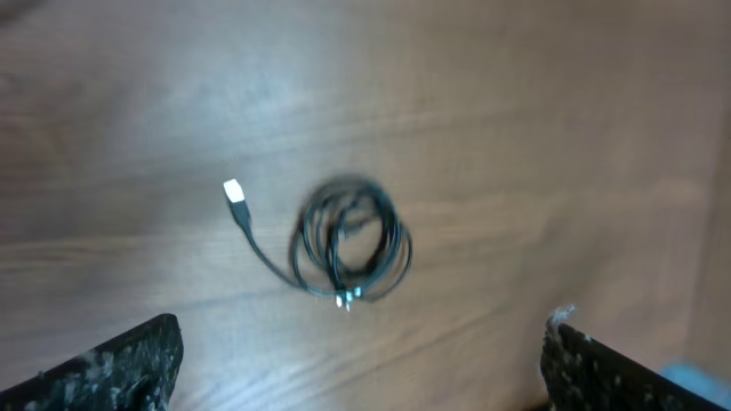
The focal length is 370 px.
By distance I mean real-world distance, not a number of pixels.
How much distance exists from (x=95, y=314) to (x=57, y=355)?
4.1cm

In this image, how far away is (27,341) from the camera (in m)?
0.290

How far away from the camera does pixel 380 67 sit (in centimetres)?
39.5

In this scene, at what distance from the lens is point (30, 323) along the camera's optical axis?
0.946 ft

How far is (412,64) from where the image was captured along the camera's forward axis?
412mm

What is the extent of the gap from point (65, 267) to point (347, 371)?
11.76 inches

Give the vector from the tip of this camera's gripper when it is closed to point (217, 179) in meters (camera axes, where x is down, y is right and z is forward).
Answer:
(-0.058, -0.134, 0.241)

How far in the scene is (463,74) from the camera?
17.57 inches

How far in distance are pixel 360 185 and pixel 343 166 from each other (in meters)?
0.030

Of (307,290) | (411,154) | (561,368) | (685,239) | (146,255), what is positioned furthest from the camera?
(685,239)

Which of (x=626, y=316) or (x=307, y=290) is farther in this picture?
(x=626, y=316)

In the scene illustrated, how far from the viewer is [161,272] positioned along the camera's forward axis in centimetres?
32.6

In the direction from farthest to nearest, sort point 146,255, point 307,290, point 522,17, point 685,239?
point 685,239 → point 522,17 → point 307,290 → point 146,255

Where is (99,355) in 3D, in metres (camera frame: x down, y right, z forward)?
(0.028, -0.050, 0.068)

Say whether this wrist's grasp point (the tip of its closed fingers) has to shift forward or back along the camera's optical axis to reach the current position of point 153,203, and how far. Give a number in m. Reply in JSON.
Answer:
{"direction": "forward", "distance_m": 0.220}

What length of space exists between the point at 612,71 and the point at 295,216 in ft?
1.815

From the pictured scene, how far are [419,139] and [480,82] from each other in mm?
114

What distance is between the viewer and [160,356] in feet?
0.281

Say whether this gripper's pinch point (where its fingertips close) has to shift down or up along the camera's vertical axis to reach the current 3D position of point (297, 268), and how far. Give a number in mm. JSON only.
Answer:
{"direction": "down", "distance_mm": 31}

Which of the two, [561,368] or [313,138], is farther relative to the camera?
[313,138]

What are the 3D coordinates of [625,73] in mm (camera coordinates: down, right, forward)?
(-216, 421, 597)

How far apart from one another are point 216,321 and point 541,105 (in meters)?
0.493

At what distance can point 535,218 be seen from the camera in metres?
0.548

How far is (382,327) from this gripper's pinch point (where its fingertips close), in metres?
0.371

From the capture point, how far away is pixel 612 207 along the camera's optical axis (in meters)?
0.637

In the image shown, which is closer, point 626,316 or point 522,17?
point 522,17

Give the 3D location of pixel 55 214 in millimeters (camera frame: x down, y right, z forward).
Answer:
(6, -241, 285)
